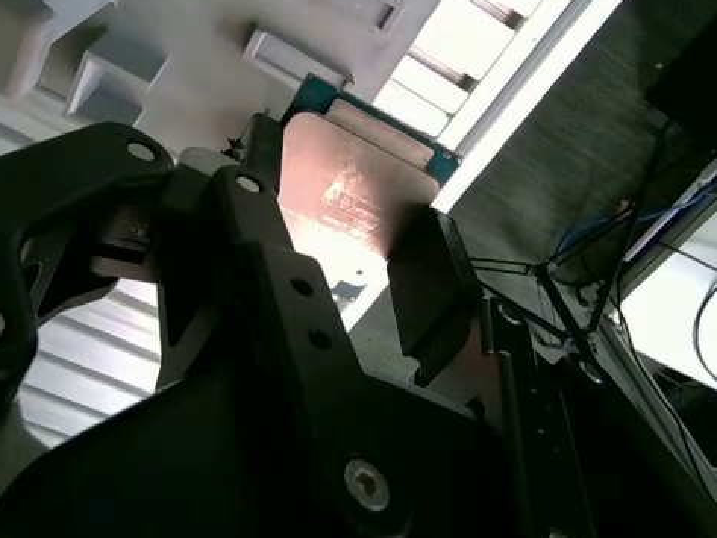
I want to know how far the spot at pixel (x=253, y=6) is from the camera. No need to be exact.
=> In this image, the depth of the spot at pixel (x=253, y=6) is roughly 29 cm.
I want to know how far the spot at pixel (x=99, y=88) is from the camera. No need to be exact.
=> In this image, the depth of the spot at pixel (x=99, y=88) is roughly 31 cm.
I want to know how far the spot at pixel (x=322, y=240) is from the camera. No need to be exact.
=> In this image, the depth of the spot at pixel (x=322, y=240) is roughly 16 cm.
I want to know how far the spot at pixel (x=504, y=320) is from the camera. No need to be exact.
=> In this image, the depth of the spot at pixel (x=504, y=320) is roughly 12 cm.
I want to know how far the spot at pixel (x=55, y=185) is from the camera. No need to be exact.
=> In this image, the depth of the spot at pixel (x=55, y=185) is roughly 8 cm.
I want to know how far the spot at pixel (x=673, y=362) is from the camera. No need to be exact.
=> In this image, the depth of the spot at pixel (x=673, y=362) is roughly 151 cm.
